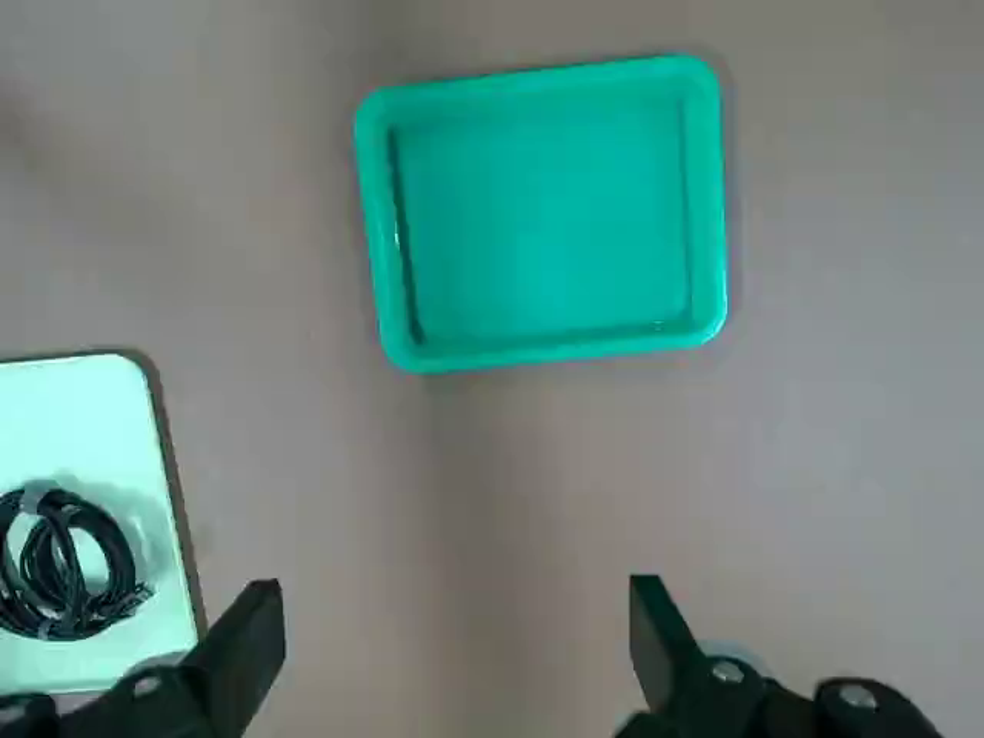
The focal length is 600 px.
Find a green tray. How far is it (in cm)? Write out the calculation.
Location: (545, 206)
Edge pixels: (368, 232), (723, 197)
Apparent span = √((723 − 368)² + (232 − 197)²) = 357 px
True span ≈ 33.3 cm
Depth = focal length × true span / apparent span = 600 × 33.3 / 357 = 56.0 cm
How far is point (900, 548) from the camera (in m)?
0.628
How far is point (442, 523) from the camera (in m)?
0.637
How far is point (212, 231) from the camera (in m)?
0.589
